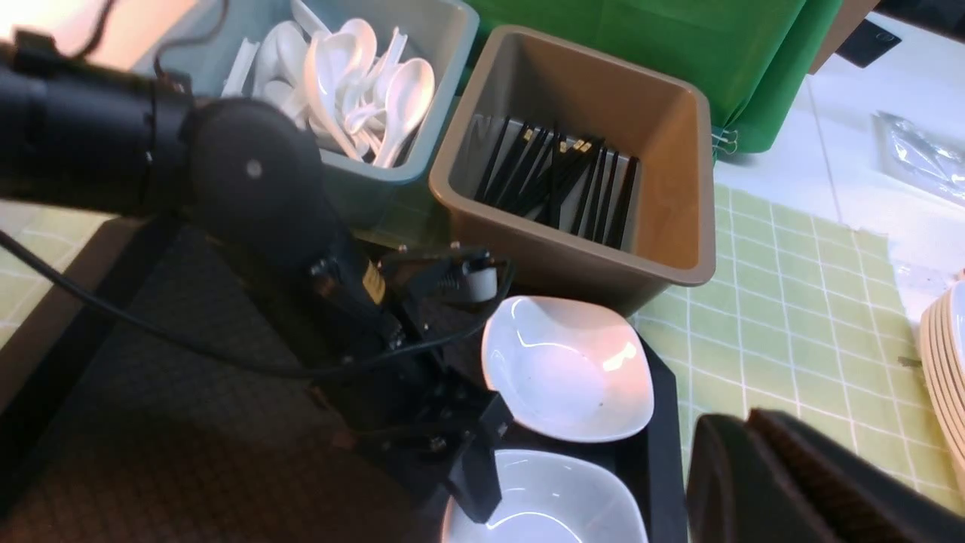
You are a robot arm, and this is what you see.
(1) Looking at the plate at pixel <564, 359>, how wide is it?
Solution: About 12.5cm.
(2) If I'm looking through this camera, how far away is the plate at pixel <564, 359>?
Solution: About 53.0cm.
